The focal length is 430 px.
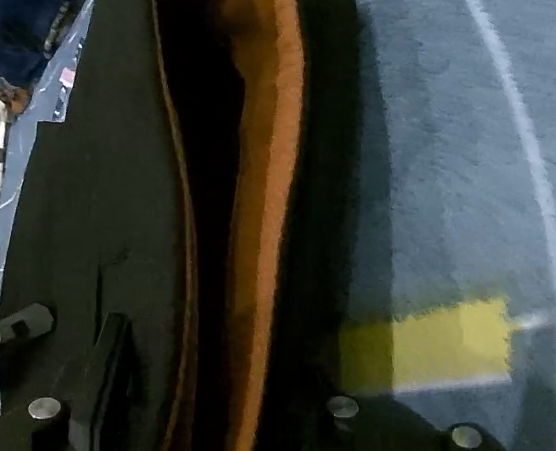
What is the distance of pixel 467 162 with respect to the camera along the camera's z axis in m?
0.09

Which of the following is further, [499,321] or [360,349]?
[360,349]

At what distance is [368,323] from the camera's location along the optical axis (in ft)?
0.34

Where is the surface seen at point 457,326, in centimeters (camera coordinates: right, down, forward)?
(4.0, 2.2, 8.7)

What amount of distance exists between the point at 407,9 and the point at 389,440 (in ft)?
0.35

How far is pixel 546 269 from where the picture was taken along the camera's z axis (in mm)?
74

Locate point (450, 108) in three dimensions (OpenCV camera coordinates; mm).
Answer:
(43, -27, 95)

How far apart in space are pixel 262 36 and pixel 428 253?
68 millimetres

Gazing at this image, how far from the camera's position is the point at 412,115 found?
0.10 metres

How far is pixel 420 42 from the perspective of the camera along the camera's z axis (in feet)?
0.34

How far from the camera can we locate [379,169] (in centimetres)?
10.9

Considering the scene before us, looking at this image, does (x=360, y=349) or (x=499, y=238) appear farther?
(x=360, y=349)

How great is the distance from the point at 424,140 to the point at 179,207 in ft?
0.20

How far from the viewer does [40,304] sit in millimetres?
222

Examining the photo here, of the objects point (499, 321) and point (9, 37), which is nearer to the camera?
point (499, 321)

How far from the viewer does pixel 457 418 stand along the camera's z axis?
0.08 m

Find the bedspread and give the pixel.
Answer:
[537, 21]

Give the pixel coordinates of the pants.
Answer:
(119, 160)
